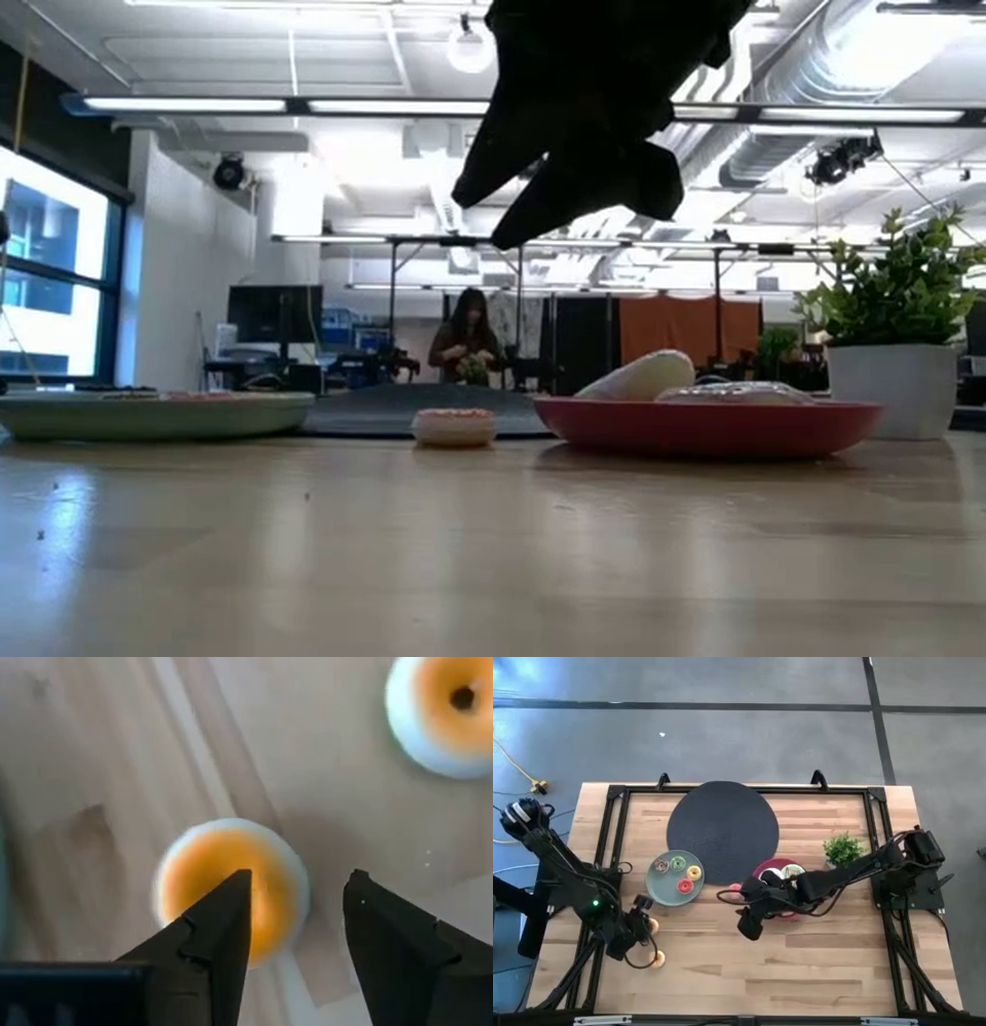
How far is the tiny orange donut at pixel x=201, y=874 beyond where the jaws currently end, along the gripper axis in inches? Leave out the unit.
0.3

gripper axis vs the tiny orange donut at pixel x=201, y=874: inside 0.84 inches?
nope

